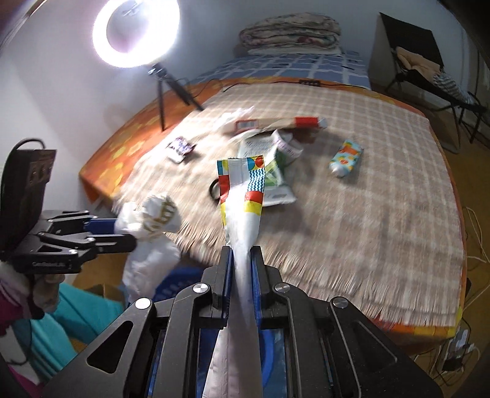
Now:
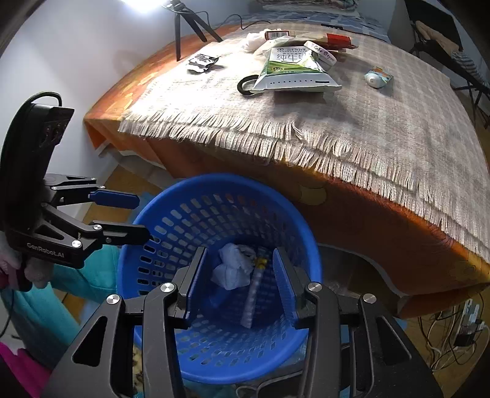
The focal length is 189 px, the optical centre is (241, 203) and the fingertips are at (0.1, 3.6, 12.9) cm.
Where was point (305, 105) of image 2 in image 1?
[265, 215]
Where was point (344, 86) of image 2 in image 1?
[306, 186]
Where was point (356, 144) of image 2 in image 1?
[303, 257]
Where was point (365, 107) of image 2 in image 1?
[322, 209]
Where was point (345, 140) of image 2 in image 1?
[294, 255]
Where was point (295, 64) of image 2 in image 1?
[259, 169]
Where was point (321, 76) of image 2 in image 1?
[279, 190]
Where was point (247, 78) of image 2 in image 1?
[218, 180]
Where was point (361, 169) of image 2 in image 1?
[303, 281]
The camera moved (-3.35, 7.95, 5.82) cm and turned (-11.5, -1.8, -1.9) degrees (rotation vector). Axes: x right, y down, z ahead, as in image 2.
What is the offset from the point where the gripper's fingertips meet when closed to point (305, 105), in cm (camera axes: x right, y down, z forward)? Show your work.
In image 1: (265, 215)
Lens distortion: too large to triangulate
Estimated depth ≈ 18.3 cm
Right of the camera ≈ 7.3 cm
Down from the camera ≈ -11.1 cm
Offset = (right, down, depth) - fingertips = (7.3, -11.1, 18.3) - (0.1, 3.6, 12.9) = (7.2, -14.7, 5.4) cm
Would closing now pinch that exact spot? no
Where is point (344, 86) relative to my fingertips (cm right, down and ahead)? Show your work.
In image 1: (306, 186)
Lens distortion: too large to triangulate
Estimated depth ≈ 18.6 cm
Right of the camera ≈ 13.7 cm
Down from the camera ≈ -15.4 cm
Offset = (right, down, depth) - fingertips = (13.7, -15.4, 18.6) - (0.1, 3.6, 12.9) = (13.6, -19.0, 5.7) cm
Would closing now pinch that exact spot? no
